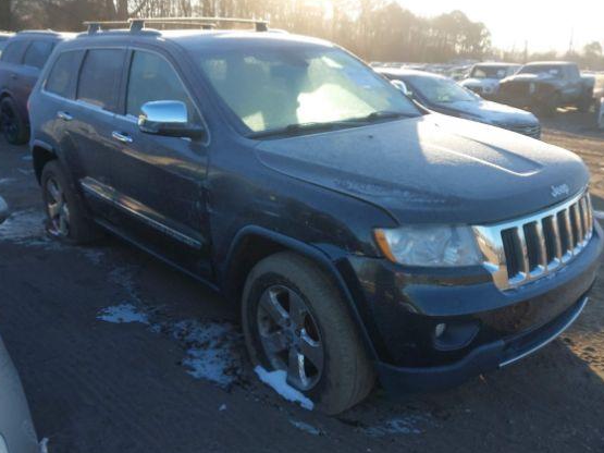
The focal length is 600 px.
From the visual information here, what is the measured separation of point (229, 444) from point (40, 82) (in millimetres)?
4114

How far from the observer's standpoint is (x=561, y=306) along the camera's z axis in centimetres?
294

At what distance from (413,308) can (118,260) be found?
3.31 meters

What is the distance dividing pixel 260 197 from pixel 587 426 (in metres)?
1.97

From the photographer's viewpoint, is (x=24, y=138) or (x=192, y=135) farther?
(x=24, y=138)

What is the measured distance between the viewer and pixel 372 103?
4039 mm

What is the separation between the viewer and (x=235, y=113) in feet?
11.2

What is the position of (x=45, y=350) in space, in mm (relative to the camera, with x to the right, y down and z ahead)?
(-1568, 754, 3701)

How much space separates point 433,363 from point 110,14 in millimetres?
32155

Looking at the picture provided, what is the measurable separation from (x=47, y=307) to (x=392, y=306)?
279cm

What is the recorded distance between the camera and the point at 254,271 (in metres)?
3.16

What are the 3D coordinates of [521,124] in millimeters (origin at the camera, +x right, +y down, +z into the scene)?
(3256, -1507, 8905)

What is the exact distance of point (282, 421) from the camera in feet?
9.87

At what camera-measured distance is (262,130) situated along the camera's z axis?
338 cm

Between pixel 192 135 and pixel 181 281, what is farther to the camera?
pixel 181 281

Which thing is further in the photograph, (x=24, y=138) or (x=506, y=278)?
(x=24, y=138)

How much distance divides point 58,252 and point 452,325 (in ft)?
13.0

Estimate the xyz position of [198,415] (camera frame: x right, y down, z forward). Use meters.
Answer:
(-0.52, 0.95, 3.07)

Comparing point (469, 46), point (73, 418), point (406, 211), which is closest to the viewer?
point (406, 211)

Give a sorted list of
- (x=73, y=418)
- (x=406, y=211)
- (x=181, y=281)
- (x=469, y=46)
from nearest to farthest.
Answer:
(x=406, y=211)
(x=73, y=418)
(x=181, y=281)
(x=469, y=46)

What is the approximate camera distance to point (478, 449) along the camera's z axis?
9.28 feet

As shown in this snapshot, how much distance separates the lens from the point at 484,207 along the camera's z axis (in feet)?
8.51

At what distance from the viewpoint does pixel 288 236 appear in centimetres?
286
